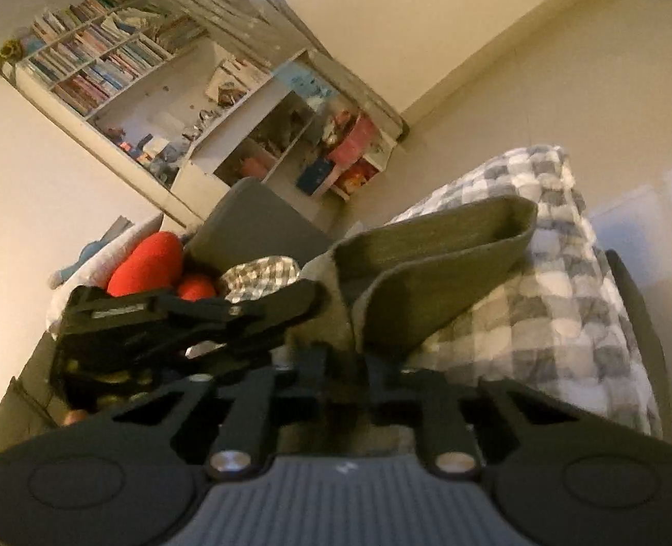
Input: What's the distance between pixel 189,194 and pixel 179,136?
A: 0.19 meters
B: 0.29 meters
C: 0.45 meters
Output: C
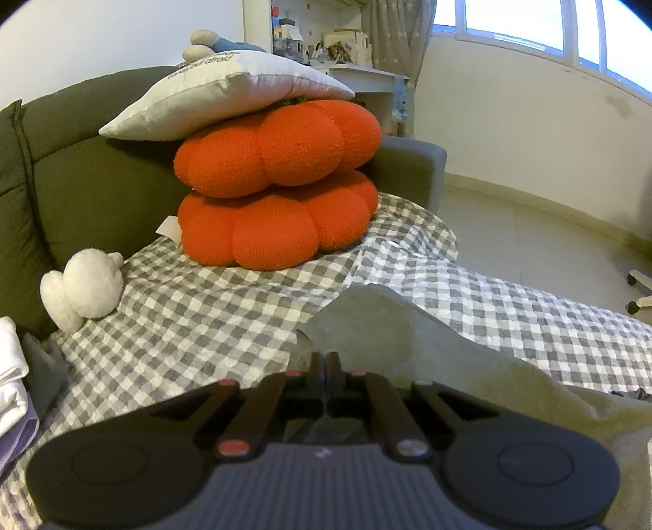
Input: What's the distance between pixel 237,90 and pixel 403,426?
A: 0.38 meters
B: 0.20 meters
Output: A
